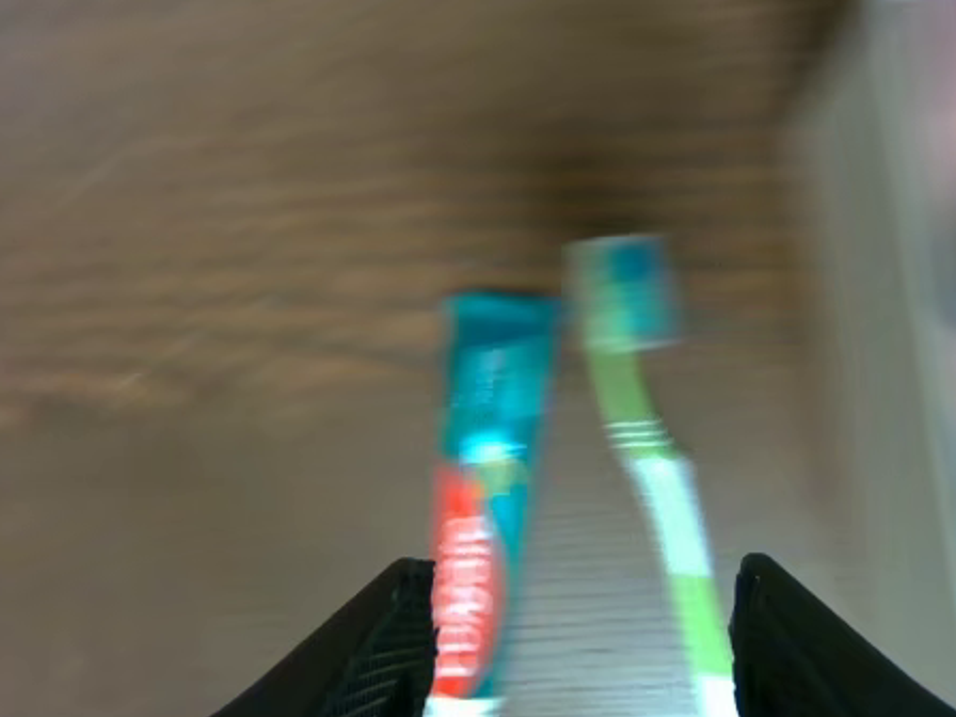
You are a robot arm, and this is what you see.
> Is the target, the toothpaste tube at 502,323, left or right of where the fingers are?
Left.
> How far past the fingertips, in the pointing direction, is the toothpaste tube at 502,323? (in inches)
5.6 in.
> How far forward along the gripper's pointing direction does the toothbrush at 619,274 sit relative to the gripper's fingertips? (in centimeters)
14.3 cm.
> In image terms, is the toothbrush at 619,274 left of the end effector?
No.
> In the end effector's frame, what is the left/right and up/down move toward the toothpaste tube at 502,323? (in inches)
Left by 0.8 in and down by 0.9 in.
